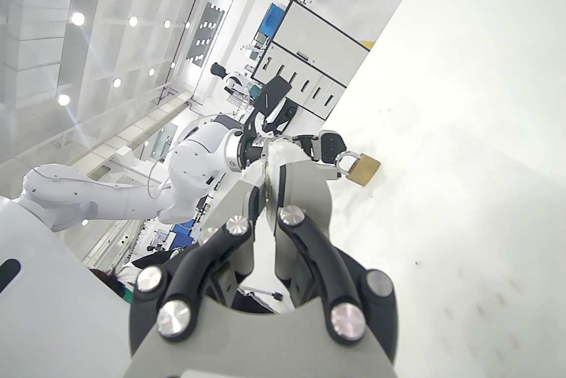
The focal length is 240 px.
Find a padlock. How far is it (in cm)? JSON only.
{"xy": [364, 168], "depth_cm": 35.3}
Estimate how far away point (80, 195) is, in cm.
50.9
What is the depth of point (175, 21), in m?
5.53
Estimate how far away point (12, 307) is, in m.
0.27
